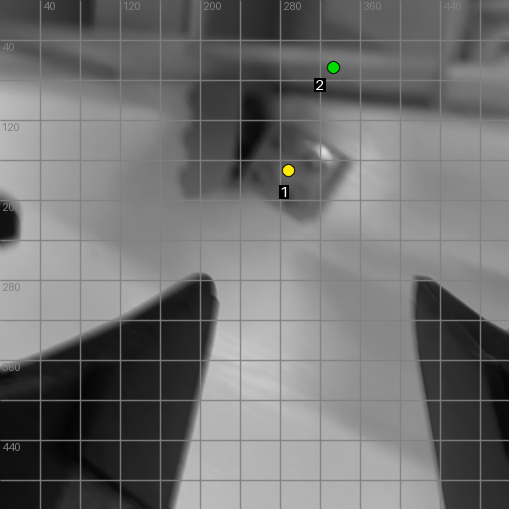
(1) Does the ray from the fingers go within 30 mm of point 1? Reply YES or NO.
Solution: YES.
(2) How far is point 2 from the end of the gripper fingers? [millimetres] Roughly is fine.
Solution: Distance from the fingertips to point 2: 65 mm.
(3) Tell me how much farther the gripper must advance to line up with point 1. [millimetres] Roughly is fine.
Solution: The approach-axis offset between the TCP and point 1 is 66 mm.
